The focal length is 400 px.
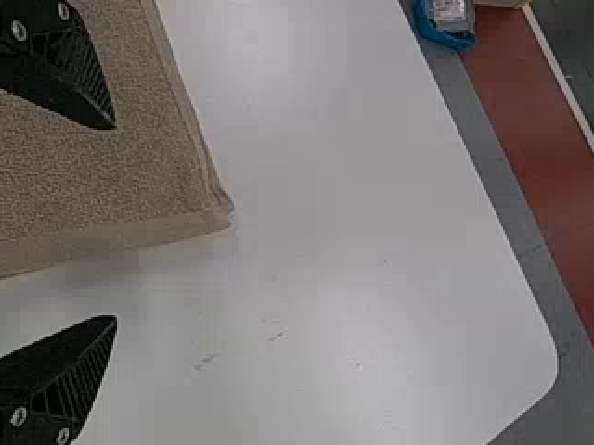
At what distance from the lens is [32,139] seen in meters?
0.22

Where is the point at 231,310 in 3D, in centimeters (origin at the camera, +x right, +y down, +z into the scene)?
(-4.2, 5.6, 25.6)

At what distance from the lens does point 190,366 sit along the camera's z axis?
0.767 feet

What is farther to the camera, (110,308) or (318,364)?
(318,364)

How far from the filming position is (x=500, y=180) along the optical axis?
6.128 ft

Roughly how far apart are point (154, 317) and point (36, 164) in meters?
0.11

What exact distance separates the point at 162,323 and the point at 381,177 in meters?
0.22

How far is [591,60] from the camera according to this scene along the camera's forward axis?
9.252 ft

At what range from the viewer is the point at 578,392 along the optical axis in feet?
5.55

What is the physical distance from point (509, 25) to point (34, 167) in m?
2.81

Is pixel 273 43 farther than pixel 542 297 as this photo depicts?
No

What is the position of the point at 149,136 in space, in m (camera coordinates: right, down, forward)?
(-0.097, -0.056, 0.258)

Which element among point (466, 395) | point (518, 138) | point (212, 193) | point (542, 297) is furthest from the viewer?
point (518, 138)

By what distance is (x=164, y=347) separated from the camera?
230mm

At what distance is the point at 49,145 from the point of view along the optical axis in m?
0.22

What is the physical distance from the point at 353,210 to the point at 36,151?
0.23 m

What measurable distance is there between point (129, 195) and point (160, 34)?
0.13 metres

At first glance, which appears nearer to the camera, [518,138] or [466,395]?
[466,395]

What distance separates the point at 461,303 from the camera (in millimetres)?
357

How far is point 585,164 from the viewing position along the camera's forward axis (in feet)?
7.65

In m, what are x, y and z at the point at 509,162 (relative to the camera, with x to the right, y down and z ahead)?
(0.999, -0.285, 1.958)

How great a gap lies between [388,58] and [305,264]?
0.25m

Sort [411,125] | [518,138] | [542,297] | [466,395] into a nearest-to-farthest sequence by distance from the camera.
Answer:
[466,395], [411,125], [542,297], [518,138]
